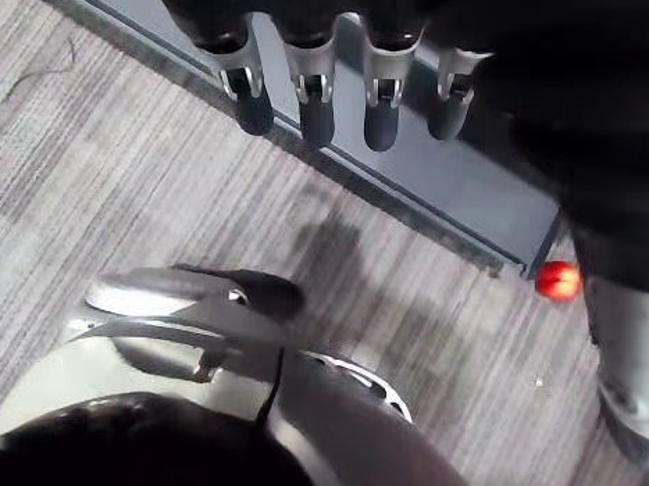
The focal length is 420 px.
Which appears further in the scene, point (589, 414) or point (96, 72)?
point (589, 414)

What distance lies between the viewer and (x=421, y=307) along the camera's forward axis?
620 mm

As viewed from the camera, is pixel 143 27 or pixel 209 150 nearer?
pixel 143 27

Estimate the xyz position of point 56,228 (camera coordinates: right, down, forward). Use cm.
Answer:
(-33.1, -1.9, 56.1)

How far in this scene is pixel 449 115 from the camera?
15.0 centimetres

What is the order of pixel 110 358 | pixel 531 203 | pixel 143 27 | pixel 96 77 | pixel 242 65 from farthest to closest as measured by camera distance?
pixel 96 77
pixel 531 203
pixel 143 27
pixel 110 358
pixel 242 65

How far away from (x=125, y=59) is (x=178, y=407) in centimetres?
55.4

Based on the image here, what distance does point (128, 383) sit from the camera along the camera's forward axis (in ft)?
0.542

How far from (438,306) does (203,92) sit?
1.479ft

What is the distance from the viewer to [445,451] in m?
0.606

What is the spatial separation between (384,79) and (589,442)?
2.411 ft

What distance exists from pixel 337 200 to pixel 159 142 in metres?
0.248

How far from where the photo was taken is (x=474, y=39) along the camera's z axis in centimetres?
6.7

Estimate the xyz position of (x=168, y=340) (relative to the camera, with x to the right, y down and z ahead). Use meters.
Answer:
(-0.065, 0.042, 0.187)

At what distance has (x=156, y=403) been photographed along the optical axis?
15.8cm

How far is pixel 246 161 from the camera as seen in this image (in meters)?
0.595

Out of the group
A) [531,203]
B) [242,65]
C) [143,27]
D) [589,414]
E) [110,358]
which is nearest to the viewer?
[242,65]

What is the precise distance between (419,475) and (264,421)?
5.8cm

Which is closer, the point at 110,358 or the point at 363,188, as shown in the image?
the point at 110,358

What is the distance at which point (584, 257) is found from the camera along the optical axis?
0.080m

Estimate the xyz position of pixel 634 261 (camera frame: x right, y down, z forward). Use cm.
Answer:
(5.5, 0.3, 7.0)

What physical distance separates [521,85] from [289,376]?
0.470 ft

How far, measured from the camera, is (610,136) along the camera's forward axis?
60 millimetres
